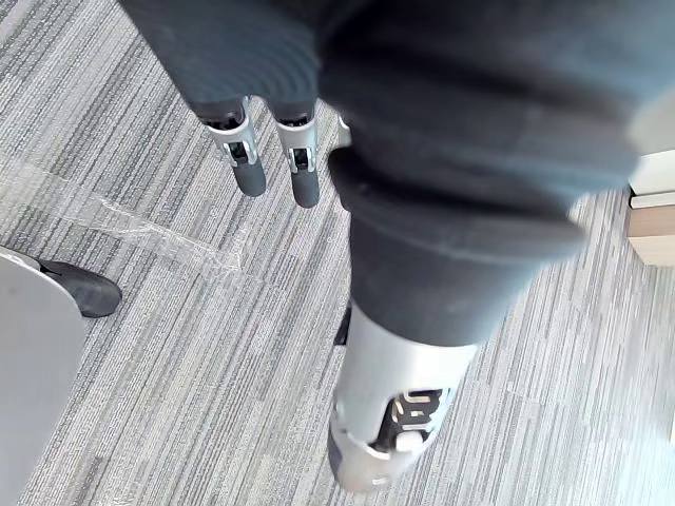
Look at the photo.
Depth reading at the point at (286, 213), in cm? Reply in plain English. In camera coordinates, the point at (286, 213) has a depth of 65.6 cm.
Distance of the point at (79, 173) from the lens, in cm? Reply in plain English. The camera is separated from the point at (79, 173) by 47.6 cm.
What's the camera's distance to the point at (70, 435), in cm? Reply in plain English. Seen from the camera, the point at (70, 435) lies at a depth of 47.7 cm.
Which is farther away in this picture, the point at (255, 285) or the point at (122, 146)? Reply in plain English. Checking the point at (255, 285) against the point at (122, 146), the farther from the camera turns out to be the point at (255, 285).
